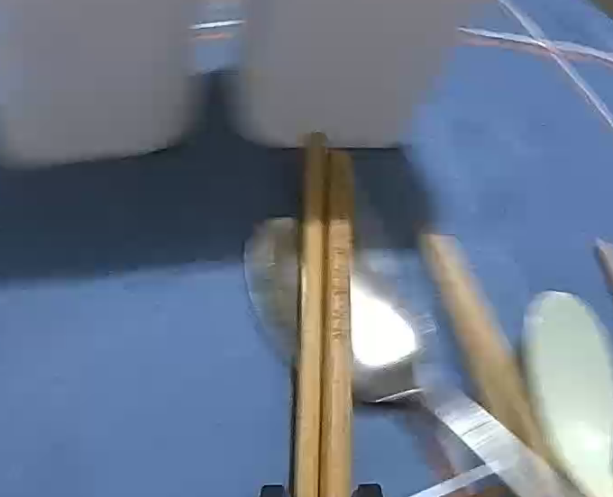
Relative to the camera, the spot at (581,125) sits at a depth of 263 millimetres.
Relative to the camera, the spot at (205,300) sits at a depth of 152 millimetres.
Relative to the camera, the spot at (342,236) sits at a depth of 169 millimetres.
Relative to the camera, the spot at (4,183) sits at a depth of 160 millimetres.
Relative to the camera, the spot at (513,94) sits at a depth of 260 millimetres.
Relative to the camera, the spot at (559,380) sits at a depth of 150 millimetres.
